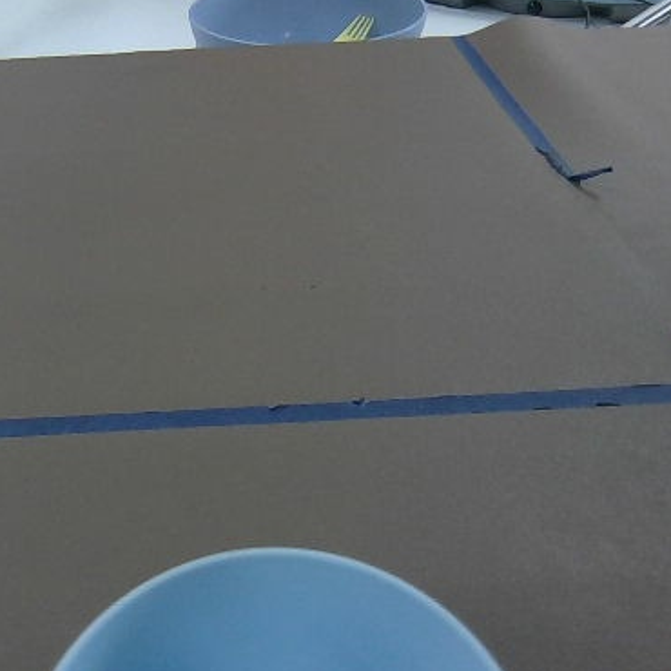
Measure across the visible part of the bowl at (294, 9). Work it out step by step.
Real size ~ 19.6 cm
Edges: (189, 15), (423, 4)
Apparent size = sqrt((423 - 189)**2 + (15 - 4)**2) = 234 px
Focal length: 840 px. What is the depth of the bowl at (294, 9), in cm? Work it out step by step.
Depth = focal length * real size / apparent size = 840 * 19.6 / 234 = 70.4 cm
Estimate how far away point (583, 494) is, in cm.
27.4
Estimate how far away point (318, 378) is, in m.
0.324
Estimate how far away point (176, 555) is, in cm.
26.1
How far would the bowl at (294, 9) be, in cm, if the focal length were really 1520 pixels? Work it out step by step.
Depth = focal length * real size / apparent size = 1520 * 19.6 / 234 = 127.3 cm
